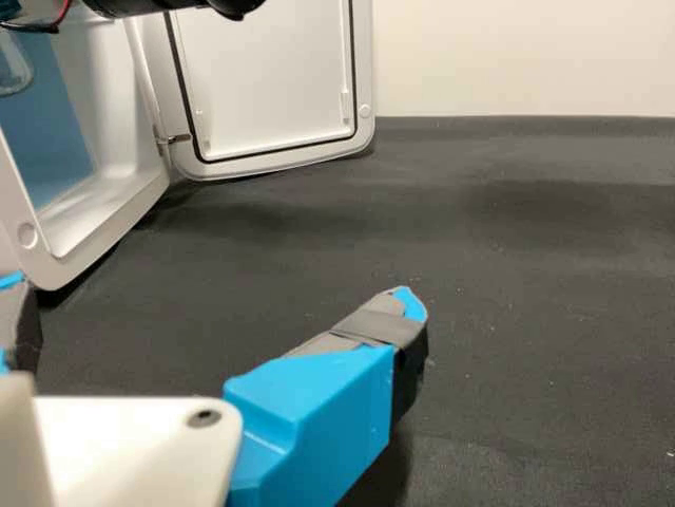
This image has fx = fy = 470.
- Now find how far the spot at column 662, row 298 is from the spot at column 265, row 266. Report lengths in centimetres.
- Approx. 29.6 cm.
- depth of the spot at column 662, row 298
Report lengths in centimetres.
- Approx. 33.0 cm.
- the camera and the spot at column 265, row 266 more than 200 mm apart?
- Yes.
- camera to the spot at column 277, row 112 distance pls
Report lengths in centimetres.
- Approx. 58.6 cm.
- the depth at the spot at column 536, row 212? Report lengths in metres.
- Approx. 0.461 m.
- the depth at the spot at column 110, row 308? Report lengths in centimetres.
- Approx. 36.2 cm.
